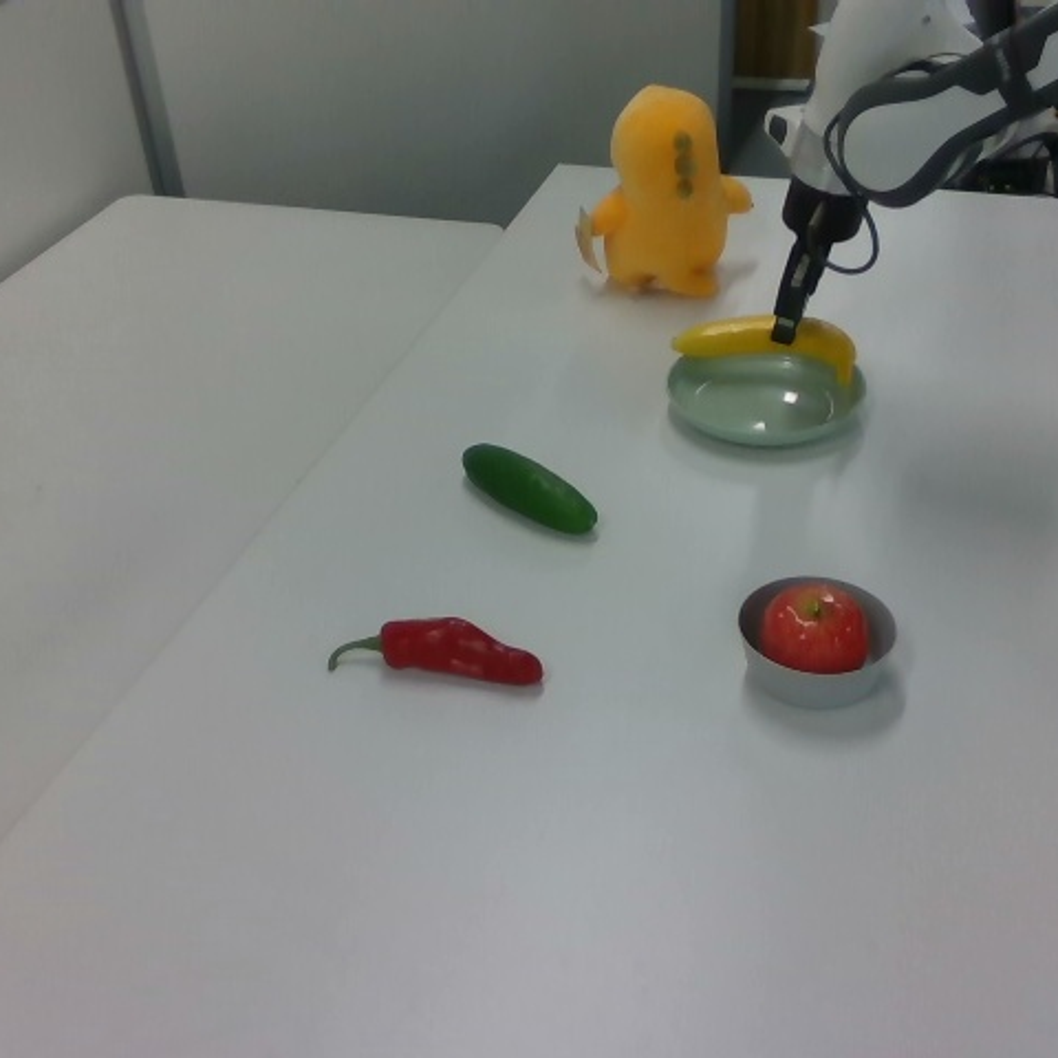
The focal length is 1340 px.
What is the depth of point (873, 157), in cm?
107.0
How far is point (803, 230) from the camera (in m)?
1.261
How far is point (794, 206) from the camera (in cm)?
125.9
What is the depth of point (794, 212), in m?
1.260
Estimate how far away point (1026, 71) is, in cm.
98.2
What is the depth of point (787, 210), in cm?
126.9
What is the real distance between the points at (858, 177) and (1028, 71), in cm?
15.2
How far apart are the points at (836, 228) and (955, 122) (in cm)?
22.8
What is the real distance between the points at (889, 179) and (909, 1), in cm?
15.9
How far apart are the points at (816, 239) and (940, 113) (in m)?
0.238
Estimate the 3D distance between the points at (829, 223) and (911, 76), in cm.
19.0
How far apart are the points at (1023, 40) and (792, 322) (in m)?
0.400
